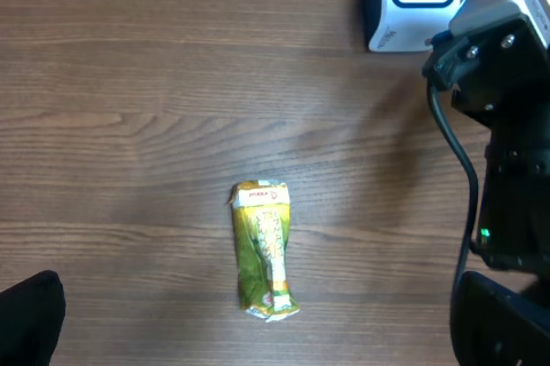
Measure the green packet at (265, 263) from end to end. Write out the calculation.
Real size ≈ 13.6 cm
Edges: (258, 181), (270, 320)
Apparent size = √((270 − 258)² + (320 − 181)²) = 140 px
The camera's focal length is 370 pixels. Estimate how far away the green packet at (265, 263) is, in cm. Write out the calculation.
Depth = focal length × real size ÷ apparent size = 370 × 13.6 ÷ 140 = 35.9 cm
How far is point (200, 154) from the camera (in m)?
0.416
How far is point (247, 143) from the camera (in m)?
0.423
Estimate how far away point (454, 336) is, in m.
0.086
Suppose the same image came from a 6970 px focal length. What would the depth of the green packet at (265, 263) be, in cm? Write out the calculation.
Depth = focal length × real size ÷ apparent size = 6970 × 13.6 ÷ 140 = 677.1 cm
